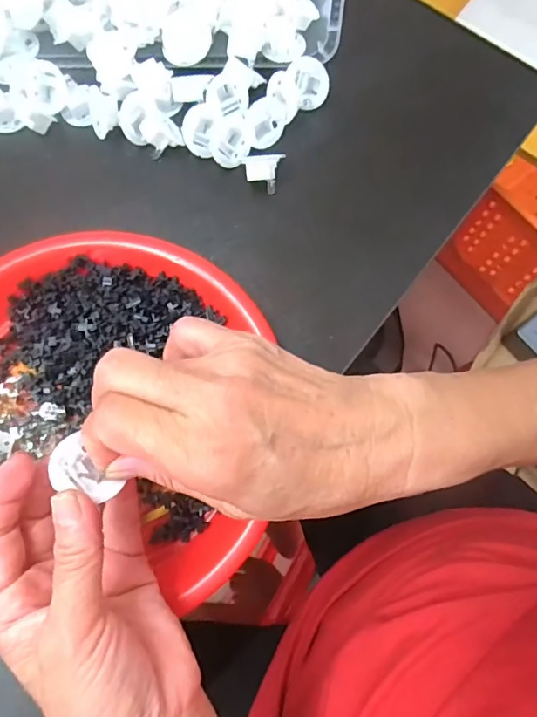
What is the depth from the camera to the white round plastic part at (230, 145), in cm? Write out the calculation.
Edge pixels: (230, 117), (230, 169)
Physical span parallel to the image plane: about 3.6 cm
Span in the image = 169 - 117 = 52 px
Focal length: about 500 px
Distance from the camera = focal length * physical span / span in the image = 500 * 3.6 / 52 = 34.6 cm
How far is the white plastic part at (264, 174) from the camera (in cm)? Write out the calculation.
Edge pixels: (246, 158), (284, 158)
Physical span parallel to the image plane: about 2.6 cm
Span in the image = 284 - 246 = 38 px
Distance from the camera = focal length * physical span / span in the image = 500 * 2.6 / 38 = 34.2 cm
